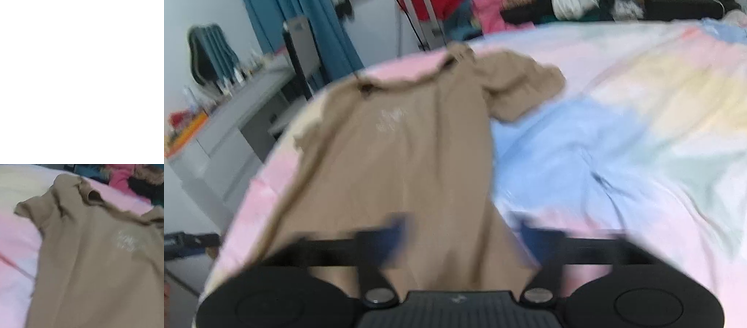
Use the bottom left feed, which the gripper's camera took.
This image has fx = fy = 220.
**Question:** what is distance between the point at [21, 201] and the point at [95, 170]
1. 142.9 inches
2. 40.7 inches
3. 94.0 inches
4. 61.8 inches
**Answer:** 2.

**Question:** What's the distance to the point at [123, 279] from the camera position?
1. 4.8 inches
2. 8.9 inches
3. 30.5 inches
4. 16.5 inches
**Answer:** 4.

**Question:** Relative to the camera, is the point at [124, 182] nearer than the point at [132, 214]?
1. Yes
2. No
**Answer:** 2.

**Question:** Quick one: the point at [21, 201] or the point at [95, 170], which is farther out from the camera?
1. the point at [95, 170]
2. the point at [21, 201]
**Answer:** 1.

